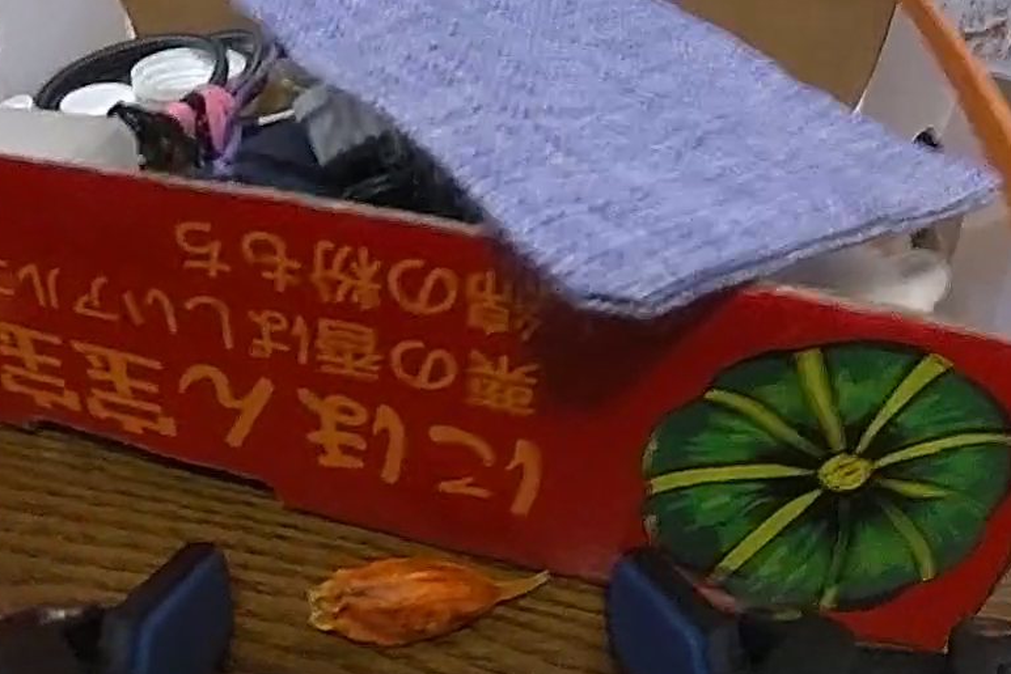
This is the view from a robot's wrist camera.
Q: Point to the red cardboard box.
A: column 288, row 359
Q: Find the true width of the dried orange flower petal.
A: 0.6 inches
